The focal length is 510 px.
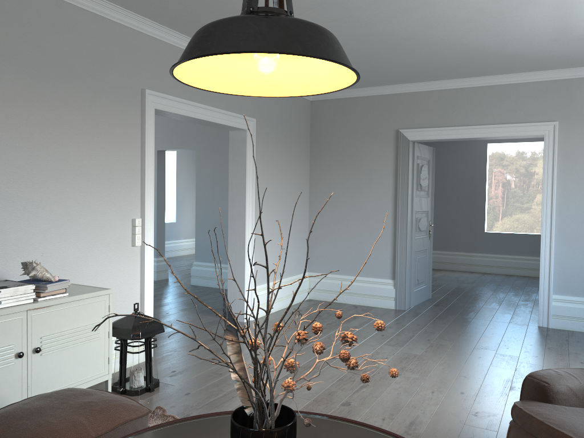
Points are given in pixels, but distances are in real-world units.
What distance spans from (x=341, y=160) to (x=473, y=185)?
164 inches

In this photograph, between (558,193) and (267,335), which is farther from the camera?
(558,193)

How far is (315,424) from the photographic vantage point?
75.8 inches

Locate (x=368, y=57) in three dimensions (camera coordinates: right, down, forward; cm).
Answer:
(75, -155, 495)

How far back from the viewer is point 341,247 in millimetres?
6585

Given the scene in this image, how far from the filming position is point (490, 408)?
3294 millimetres

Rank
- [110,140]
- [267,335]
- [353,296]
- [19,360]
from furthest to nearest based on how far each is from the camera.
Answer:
[353,296], [267,335], [110,140], [19,360]

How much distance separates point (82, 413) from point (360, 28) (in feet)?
11.2

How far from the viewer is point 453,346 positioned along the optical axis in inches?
184

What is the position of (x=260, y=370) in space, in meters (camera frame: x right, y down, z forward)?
(-0.08, 0.42, 1.37)

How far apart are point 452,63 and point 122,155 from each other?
132 inches

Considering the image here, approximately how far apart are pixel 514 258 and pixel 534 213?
8.23 feet

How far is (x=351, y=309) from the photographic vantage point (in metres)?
6.18

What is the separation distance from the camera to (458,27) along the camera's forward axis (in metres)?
4.07

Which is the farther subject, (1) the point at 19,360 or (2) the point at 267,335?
(2) the point at 267,335

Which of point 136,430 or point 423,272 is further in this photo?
point 423,272

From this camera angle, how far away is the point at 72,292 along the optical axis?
307cm

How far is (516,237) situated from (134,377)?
25.8 ft

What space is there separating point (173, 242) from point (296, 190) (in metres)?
5.62

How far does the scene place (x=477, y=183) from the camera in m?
9.59

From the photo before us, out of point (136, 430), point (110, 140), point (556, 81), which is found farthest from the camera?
point (556, 81)

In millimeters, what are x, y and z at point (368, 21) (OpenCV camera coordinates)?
(598, -1521, 3970)

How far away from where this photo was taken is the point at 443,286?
26.2 feet
